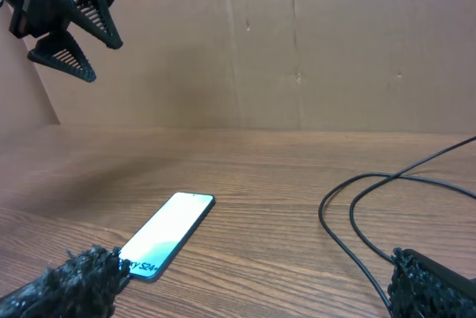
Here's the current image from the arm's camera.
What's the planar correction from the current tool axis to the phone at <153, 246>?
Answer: Move 13.4 cm left and 18.1 cm down.
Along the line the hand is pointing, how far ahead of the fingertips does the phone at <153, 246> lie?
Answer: Around 21.0 cm to go.
